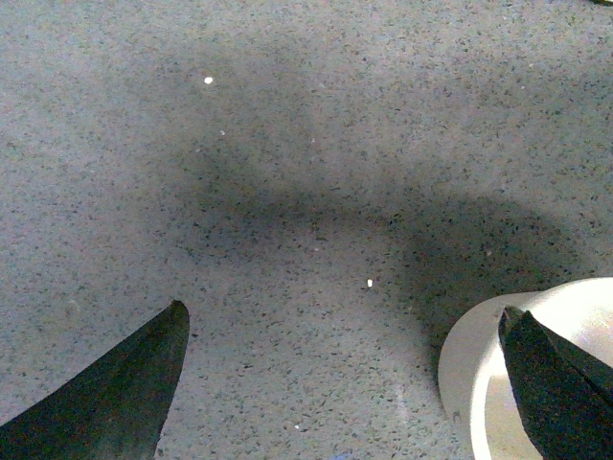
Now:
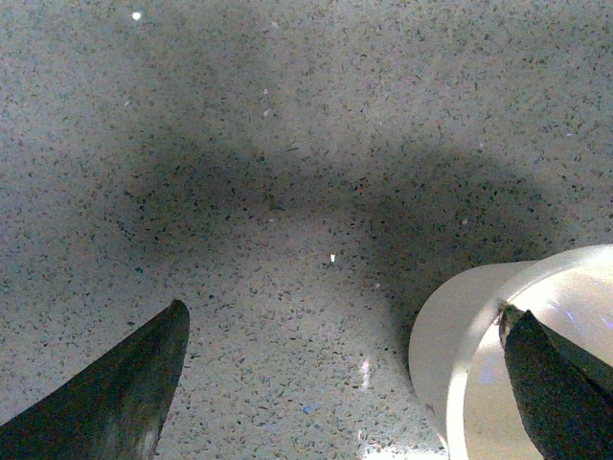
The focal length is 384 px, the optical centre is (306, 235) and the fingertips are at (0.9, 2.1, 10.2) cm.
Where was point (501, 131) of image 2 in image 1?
[521, 174]
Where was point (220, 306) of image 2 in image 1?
[271, 323]
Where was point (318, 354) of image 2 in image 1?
[356, 368]
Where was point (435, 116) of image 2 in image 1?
[461, 160]
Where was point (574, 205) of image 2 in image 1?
[592, 240]
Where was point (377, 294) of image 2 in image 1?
[410, 316]
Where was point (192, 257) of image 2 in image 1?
[248, 280]
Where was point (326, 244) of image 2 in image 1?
[364, 271]
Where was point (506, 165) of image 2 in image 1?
[526, 203]
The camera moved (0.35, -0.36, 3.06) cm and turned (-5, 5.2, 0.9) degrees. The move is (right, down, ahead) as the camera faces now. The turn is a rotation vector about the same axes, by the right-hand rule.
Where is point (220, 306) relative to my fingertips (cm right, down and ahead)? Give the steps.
In image 1: (271, 323)
Lens distortion: small
Without the rotation = (271, 323) rotated by (5, -5.2, -0.9) degrees = (237, 290)
Parallax in x = 237 - 220 = 17 px
Pixels from centre = 237 - 306 = -69 px
Depth = (focal length · move right - pixels from centre · move ahead) / parallax = (384 · 0.35 - (-69) · 3.06) / 17 = (134.4 - (-211.14)) / 17 = 345.54 / 17 = 20.3 cm
Right of the camera = (x - centre x) · depth / focal length = (220 - 306) · 20.3 / 384 = -4.5 cm
Down from the camera = (y - centre y) · depth / focal length = (306 - 235) · 20.3 / 384 = 3.8 cm
Offset = (right, down, depth) - fingertips = (-4.5, 3.8, 20.3) - (0.9, 2.1, 10.2) = (-5.4, 1.7, 10.1) cm
If I closed now, would that point be between the fingertips? no
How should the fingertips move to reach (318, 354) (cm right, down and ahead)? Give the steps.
In image 1: (356, 368)
Lens distortion: small
Without the rotation = (356, 368) rotated by (5, -5.2, -0.9) degrees = (322, 330)
Parallax in y = 330 - 354 = -24 px
Pixels from centre = 330 - 235 = 95 px
Depth = (focal length · move down - pixels from centre · move ahead) / parallax = (384 · (-0.36) - 95 · 3.06) / (-24) = (-138.24 - 290.7) / (-24) = -428.94 / (-24) = 17.9 cm
Right of the camera = (x - centre x) · depth / focal length = (318 - 306) · 17.9 / 384 = 0.6 cm
Down from the camera = (y - centre y) · depth / focal length = (354 - 235) · 17.9 / 384 = 5.5 cm
Offset = (right, down, depth) - fingertips = (0.6, 5.5, 17.9) - (0.9, 2.1, 10.2) = (-0.3, 3.4, 7.7) cm
If I closed now, would that point be between the fingertips? no
